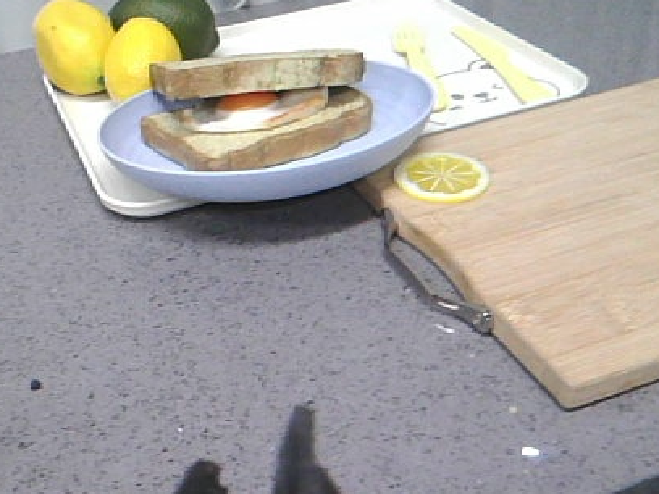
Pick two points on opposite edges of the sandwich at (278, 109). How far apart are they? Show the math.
Real span ≈ 15.9 cm
Edges: (141, 121), (370, 101)
Span in the image = √((370 − 141)² + (121 − 101)²) = 230 px
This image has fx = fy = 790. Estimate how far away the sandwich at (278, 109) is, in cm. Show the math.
Distance = focal length × real span / span in the image = 790 × 15.9 / 230 = 54.6 cm
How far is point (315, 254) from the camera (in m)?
0.478
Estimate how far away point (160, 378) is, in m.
0.401
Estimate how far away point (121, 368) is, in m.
0.409
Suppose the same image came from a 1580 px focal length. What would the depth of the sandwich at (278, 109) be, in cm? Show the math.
Distance = focal length × real span / span in the image = 1580 × 15.9 / 230 = 109.2 cm
